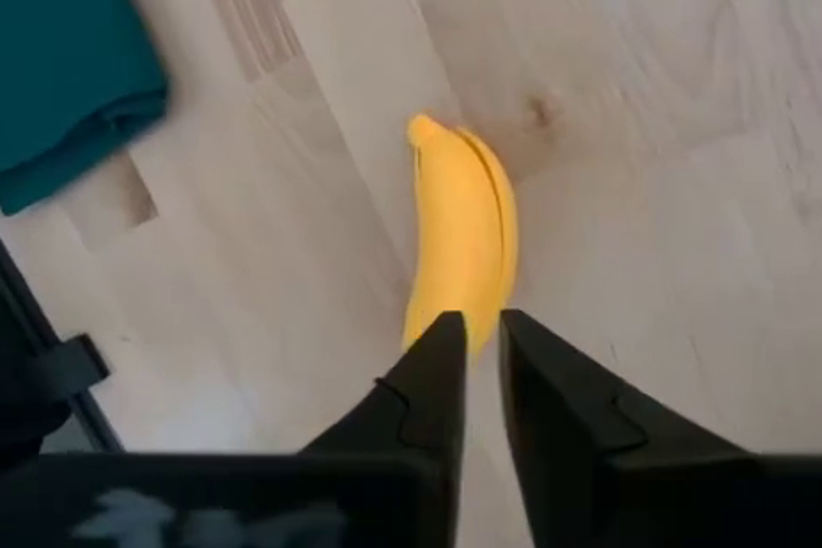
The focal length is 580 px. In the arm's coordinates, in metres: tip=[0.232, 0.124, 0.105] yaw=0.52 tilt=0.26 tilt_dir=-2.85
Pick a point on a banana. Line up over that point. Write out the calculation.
Banana: pixel (463, 188)
Where the gripper would land: (531, 197)
Offset right in the picture ~ -0.022 m
Offset up in the picture ~ 0.007 m
Picture right, in the arm's axes = (cos(yaw), sin(yaw)) = (cos(0.52), sin(0.52)) = (0.868, 0.497)
Picture up, in the arm's axes = (-sin(yaw), cos(yaw)) = (-0.497, 0.868)
Move = offset right * picture right + offset up * picture up = -0.022 * (0.868, 0.497) + 0.007 * (-0.497, 0.868) = (-0.023, -0.005) m
Target = tip + move = (0.232, 0.124) + (-0.023, -0.005) = (0.209, 0.119) m
Distance to move = sqrt((-0.023)**2 + (-0.005)**2) = 0.024 m
Lined up before the move (within 0.02 m)? 0.024 >= 0.02, so no
